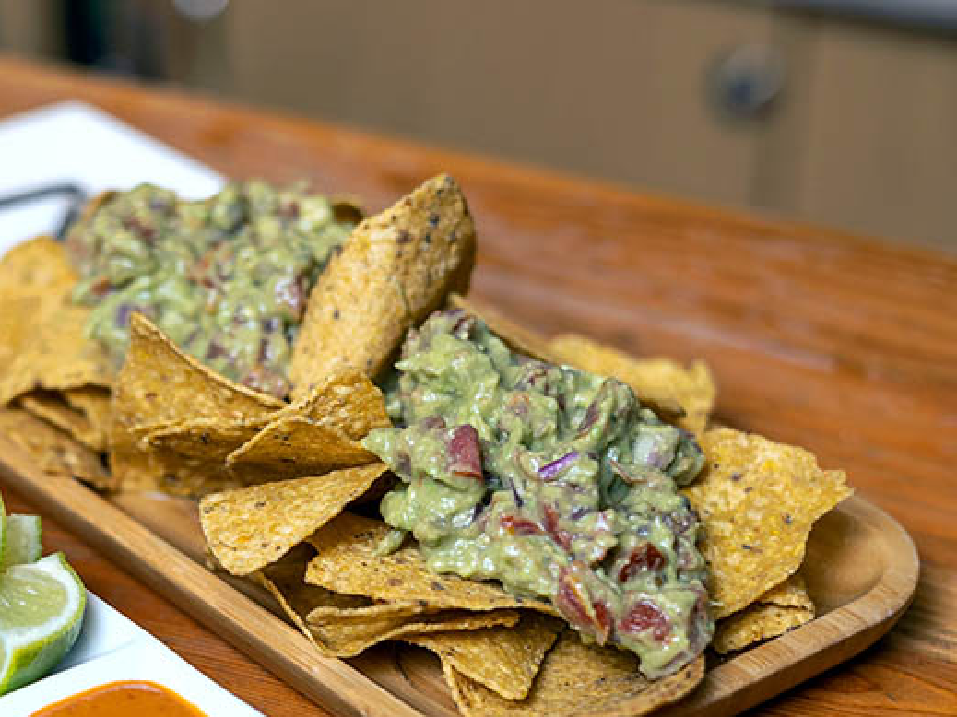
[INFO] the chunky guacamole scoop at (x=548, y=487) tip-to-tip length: 4 inches
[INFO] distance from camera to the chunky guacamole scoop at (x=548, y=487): 27 inches
